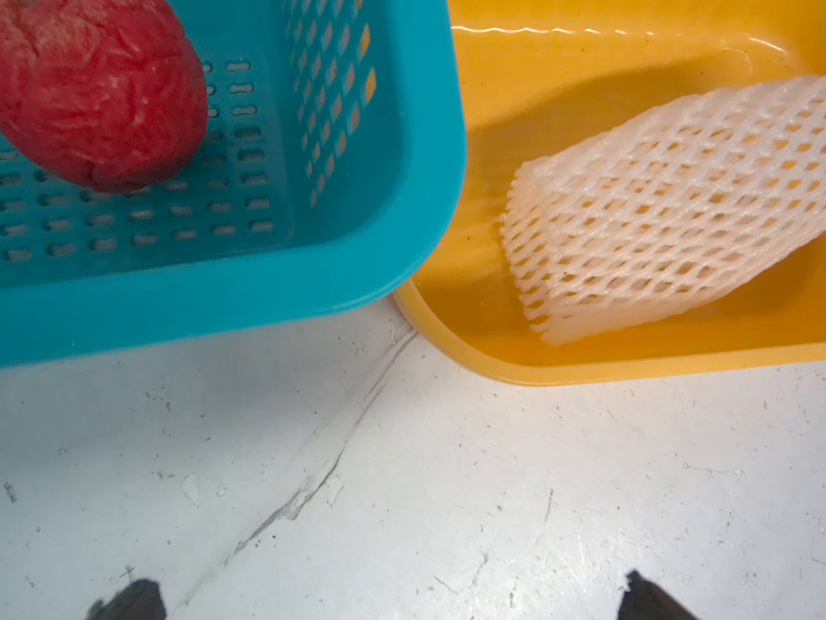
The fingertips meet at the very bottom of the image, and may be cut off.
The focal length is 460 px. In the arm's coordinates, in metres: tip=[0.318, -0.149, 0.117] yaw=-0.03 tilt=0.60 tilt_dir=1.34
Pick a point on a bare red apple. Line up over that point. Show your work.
Bare red apple: pixel (75, 67)
Spot straight below the gripper: (366, 505)
Gap right in the image ~ -0.086 m
Gap up in the image ~ 0.125 m
Image right, in the arm's axes = (cos(yaw), sin(yaw)) = (cos(-0.03), sin(-0.03)) = (1.000, -0.030)
Image up, in the arm's axes = (-sin(yaw), cos(yaw)) = (0.030, 1.000)
Move = gap right * image right + gap up * image up = -0.086 * (1.000, -0.030) + 0.125 * (0.030, 1.000) = (-0.082, 0.128) m
Target = tip + move = (0.318, -0.149) + (-0.082, 0.128) = (0.236, -0.021) m
Length of the move = sqrt((-0.082)**2 + 0.128**2) = 0.152 m
Lined up before the move (within 0.02 m)? 0.152 >= 0.02, so no
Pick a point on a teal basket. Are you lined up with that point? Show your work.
Teal basket: pixel (394, 154)
Spot straight below the gripper: (366, 505)
Gap right in the image ~ -0.002 m
Gap up in the image ~ 0.089 m
Image right, in the arm's axes = (cos(yaw), sin(yaw)) = (cos(-0.03), sin(-0.03)) = (1.000, -0.030)
Image up, in the arm's axes = (-sin(yaw), cos(yaw)) = (0.030, 1.000)
Move = gap right * image right + gap up * image up = -0.002 * (1.000, -0.030) + 0.089 * (0.030, 1.000) = (0.001, 0.089) m
Target = tip + move = (0.318, -0.149) + (0.001, 0.089) = (0.319, -0.060) m
Length of the move = sqrt(0.001**2 + 0.089**2) = 0.089 m
Lined up (within 0.02 m)? 0.089 >= 0.02, so no
